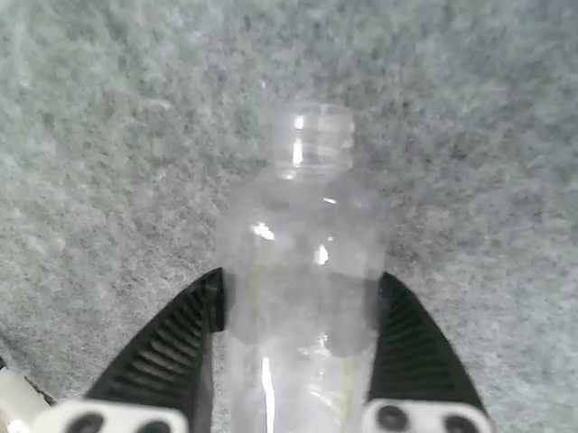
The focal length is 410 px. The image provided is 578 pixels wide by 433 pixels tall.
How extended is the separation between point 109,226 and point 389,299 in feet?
0.321

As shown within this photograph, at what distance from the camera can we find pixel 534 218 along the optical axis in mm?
117

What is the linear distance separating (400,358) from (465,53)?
7.4 cm

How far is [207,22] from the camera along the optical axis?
0.345 ft

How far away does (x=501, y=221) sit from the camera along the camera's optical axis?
0.390ft

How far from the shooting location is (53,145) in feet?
0.428

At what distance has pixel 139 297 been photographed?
0.157 metres

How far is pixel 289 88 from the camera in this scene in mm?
110

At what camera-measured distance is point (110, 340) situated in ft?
0.565

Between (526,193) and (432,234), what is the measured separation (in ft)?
0.091

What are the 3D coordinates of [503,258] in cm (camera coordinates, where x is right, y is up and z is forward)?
(6.3, -1.3, 12.5)

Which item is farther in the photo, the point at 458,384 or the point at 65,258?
the point at 65,258

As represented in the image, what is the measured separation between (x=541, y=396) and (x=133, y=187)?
0.163m

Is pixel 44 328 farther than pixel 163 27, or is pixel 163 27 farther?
pixel 44 328

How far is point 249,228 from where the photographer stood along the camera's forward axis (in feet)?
0.403

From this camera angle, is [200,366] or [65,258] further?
[65,258]

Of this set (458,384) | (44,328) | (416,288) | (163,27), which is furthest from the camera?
(44,328)

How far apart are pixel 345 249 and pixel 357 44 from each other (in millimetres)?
56

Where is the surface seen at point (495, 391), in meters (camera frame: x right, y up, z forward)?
(0.074, -0.065, 0.152)

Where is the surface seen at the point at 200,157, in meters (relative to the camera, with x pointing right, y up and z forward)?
(-0.029, 0.018, 0.124)

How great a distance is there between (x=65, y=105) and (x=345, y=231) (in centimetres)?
9.2

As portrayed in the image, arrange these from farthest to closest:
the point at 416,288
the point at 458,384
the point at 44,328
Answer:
1. the point at 44,328
2. the point at 416,288
3. the point at 458,384

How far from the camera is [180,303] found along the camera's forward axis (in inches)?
4.38
